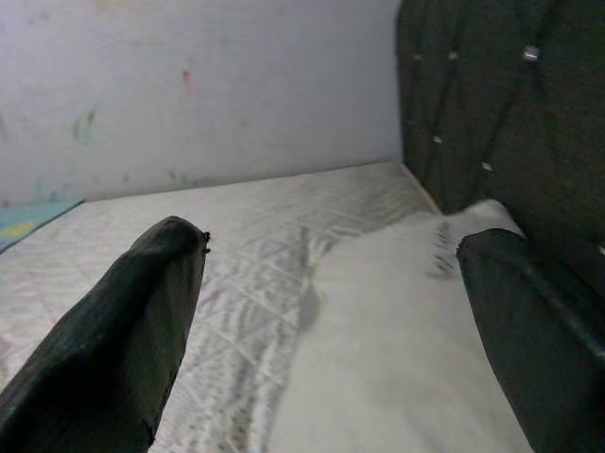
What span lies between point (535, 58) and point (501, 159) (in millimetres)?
159

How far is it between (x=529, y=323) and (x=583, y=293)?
0.01 metres

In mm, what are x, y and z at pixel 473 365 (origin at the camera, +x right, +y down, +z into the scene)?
(127, 107, 290)

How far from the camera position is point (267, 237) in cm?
96.1

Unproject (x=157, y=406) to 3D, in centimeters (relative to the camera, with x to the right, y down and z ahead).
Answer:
(-2.8, 3.5, 7.4)

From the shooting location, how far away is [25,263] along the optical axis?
1038 millimetres

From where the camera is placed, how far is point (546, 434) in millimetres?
73

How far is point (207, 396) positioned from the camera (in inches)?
20.57

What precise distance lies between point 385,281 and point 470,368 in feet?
0.46

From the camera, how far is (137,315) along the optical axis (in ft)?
0.21

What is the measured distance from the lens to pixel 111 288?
0.215 feet

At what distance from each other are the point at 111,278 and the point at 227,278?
754 millimetres

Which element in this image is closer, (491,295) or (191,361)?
(491,295)

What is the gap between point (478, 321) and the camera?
0.10m

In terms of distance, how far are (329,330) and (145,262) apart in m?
0.34

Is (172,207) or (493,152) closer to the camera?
(493,152)

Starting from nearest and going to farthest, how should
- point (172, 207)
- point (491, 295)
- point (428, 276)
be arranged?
point (491, 295)
point (428, 276)
point (172, 207)

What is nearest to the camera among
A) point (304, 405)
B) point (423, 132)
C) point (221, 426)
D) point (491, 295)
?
point (491, 295)

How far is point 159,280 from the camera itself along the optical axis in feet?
0.23

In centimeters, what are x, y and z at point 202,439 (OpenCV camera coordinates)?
(-12.1, 25.9, 46.3)

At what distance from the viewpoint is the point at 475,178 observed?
27.42 inches

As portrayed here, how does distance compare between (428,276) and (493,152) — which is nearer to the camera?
(428,276)
